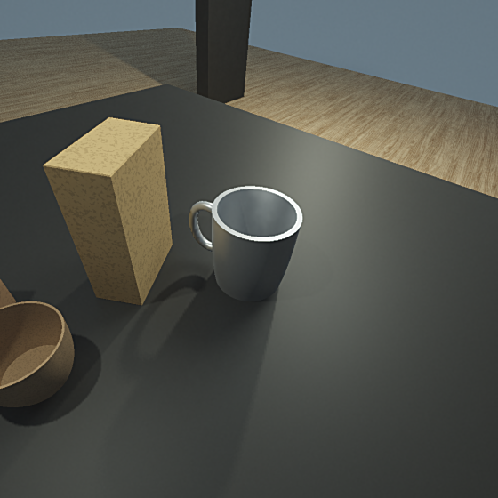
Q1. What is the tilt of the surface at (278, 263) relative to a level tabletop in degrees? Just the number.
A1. 88

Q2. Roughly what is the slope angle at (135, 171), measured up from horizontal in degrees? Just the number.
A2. 90

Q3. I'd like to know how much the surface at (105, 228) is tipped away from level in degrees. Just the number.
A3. 90

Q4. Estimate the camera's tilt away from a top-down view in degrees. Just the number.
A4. 47

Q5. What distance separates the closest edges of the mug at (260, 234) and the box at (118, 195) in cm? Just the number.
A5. 2.6

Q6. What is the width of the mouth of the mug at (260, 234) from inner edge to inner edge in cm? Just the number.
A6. 8.0

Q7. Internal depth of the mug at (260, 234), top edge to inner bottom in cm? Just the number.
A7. 8.9

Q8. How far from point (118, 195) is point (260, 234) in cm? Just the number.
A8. 17.9

